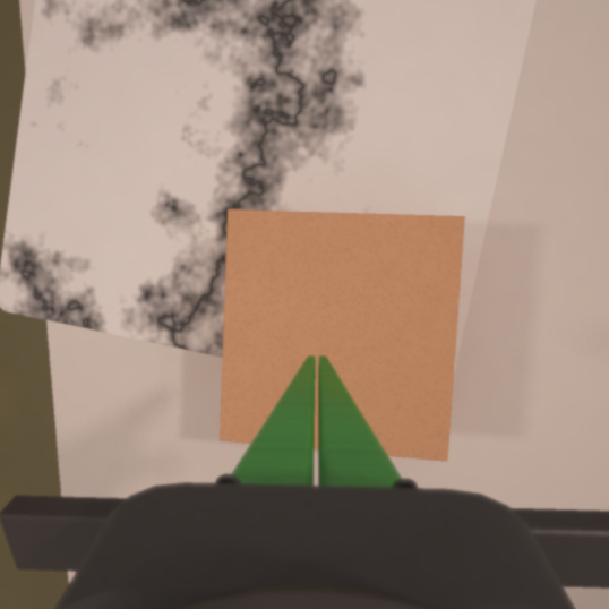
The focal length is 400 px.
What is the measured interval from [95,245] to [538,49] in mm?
352

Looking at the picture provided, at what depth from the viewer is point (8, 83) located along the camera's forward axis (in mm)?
1057

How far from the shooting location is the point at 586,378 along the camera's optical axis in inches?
11.08

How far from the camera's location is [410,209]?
0.947 feet

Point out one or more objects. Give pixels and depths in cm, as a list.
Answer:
- box (344, 314): 24.1 cm

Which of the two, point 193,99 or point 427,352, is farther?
point 193,99

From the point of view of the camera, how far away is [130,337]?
1.037 feet

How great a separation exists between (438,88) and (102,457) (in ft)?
1.25

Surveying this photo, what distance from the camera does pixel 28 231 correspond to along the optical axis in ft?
1.05

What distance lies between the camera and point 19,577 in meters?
1.13

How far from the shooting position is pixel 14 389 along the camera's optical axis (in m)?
1.10

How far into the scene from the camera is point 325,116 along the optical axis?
0.29m

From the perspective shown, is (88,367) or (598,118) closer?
(598,118)

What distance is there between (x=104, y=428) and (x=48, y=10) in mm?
330

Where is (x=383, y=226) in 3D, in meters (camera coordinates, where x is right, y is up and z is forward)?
(0.047, 0.046, 0.236)

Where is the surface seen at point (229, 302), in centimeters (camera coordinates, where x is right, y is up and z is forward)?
(-4.7, 0.1, 24.8)

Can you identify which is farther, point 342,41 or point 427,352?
point 342,41

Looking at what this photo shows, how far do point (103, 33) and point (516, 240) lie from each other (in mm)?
345
